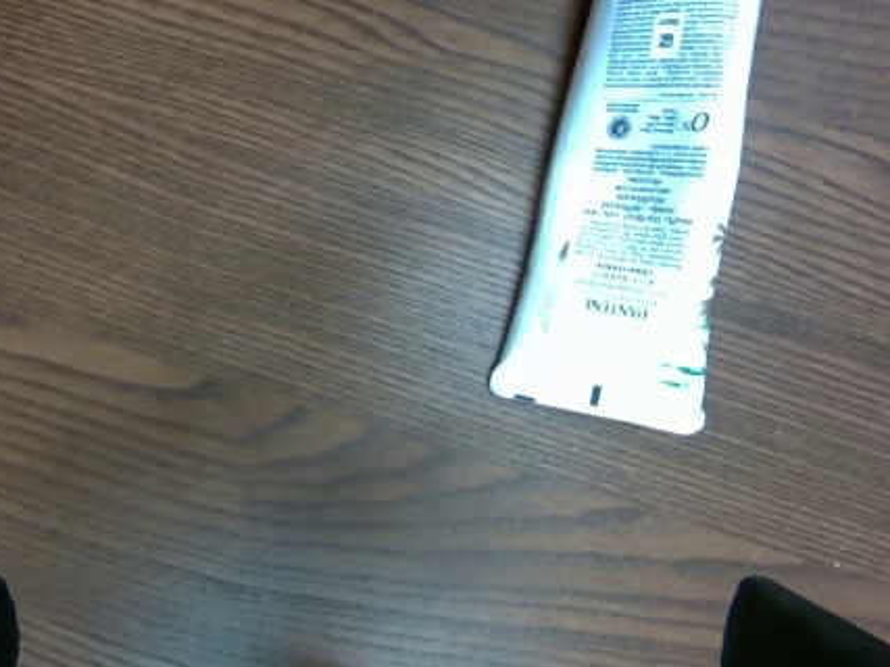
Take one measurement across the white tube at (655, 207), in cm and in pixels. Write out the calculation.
Physical size ≈ 6.2 cm
Endpoints: (545, 192), (729, 218)
Size in the image = sqrt((729 - 545)^2 + (218 - 192)^2) = 186 px
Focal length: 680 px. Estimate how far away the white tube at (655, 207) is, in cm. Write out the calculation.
Depth = focal length * physical size / size in the image = 680 * 6.2 / 186 = 22.7 cm
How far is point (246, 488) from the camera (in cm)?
27.4
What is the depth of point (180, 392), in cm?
27.2
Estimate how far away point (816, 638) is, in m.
0.075
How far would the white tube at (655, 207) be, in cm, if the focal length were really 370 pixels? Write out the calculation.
Depth = focal length * physical size / size in the image = 370 * 6.2 / 186 = 12.3 cm
